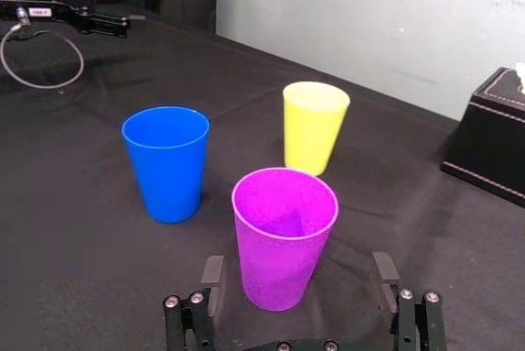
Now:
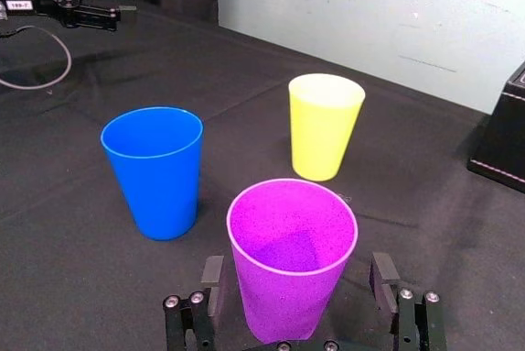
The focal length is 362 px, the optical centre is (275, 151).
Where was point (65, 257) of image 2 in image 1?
[84, 235]
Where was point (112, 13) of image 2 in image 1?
[124, 21]
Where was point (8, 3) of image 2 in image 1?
[30, 10]
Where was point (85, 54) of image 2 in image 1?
[92, 58]
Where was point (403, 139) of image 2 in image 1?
[385, 143]
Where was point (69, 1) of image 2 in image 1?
[85, 10]
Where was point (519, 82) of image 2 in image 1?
[483, 93]
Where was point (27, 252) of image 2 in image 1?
[51, 230]
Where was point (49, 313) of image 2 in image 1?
[74, 280]
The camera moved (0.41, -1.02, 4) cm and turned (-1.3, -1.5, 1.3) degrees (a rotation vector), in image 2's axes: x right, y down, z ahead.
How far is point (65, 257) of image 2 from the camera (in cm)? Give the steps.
Same point in image 1: (84, 235)
Lens distortion: small
With the camera's turn undone = (84, 235) rotated by (1.3, 1.5, -1.3) degrees = (99, 229)
Disparity in x = 99 - 65 = 34 px
Pixels from centre = 99 - 275 = -176 px
Depth = (focal length * move right - pixels from centre * move ahead) / disparity = (362 * 0.41 - (-176) * 4) / 34 = (148.42 - (-704)) / 34 = 852.42 / 34 = 25.1 cm
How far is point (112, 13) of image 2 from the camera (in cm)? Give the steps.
Same point in image 1: (124, 21)
Lens distortion: small
With the camera's turn undone = (124, 21) rotated by (1.3, 1.5, -1.3) degrees = (131, 16)
Disparity in x = 131 - 112 = 19 px
Pixels from centre = 131 - 275 = -144 px
Depth = (focal length * move right - pixels from centre * move ahead) / disparity = (362 * 0.41 - (-144) * 4) / 19 = (148.42 - (-576)) / 19 = 724.42 / 19 = 38.1 cm
